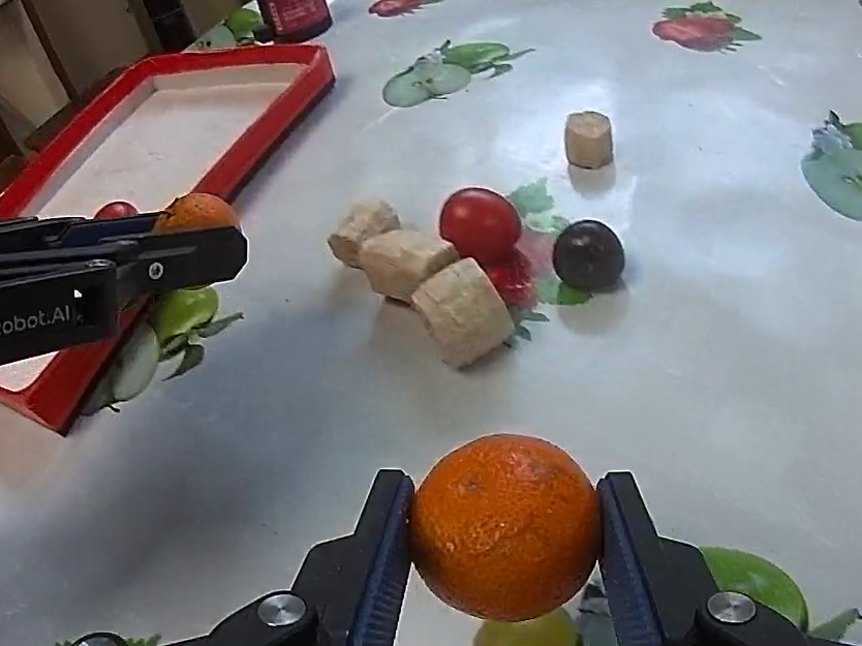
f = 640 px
Q1. In this wrist-camera image, is the beige chunk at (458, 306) closer to the camera than the red-rimmed white tray at (176, 115) or farther from it? Answer in JSON.
A1. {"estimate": "closer"}

Q2. Does sliding the red-rimmed white tray at (176, 115) across to the red tomato at (481, 222) bring it closer to the camera or take it farther from the camera? Answer in JSON.
A2. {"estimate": "closer"}

Q3. On the image's horizontal axis, does the red-rimmed white tray at (176, 115) fall left or right of the dark fruit at (589, 259)? Answer in JSON.
A3. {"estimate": "left"}

Q4. In this image, would the beige chunk be right or left of the red-rimmed white tray at (176, 115)? Answer in JSON.
A4. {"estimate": "right"}

Q5. Is the beige chunk narrow enough to fit in a gripper that opens to 5 centimetres? Answer in JSON.
A5. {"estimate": true}

Q6. Would carrying the red-rimmed white tray at (176, 115) to the dark fruit at (589, 259) move it farther from the camera or closer to the camera? Answer in JSON.
A6. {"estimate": "closer"}

Q7. In this gripper camera view, is the dark fruit at (589, 259) narrow enough to fit between fingers that open to 4 centimetres? Answer in JSON.
A7. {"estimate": true}

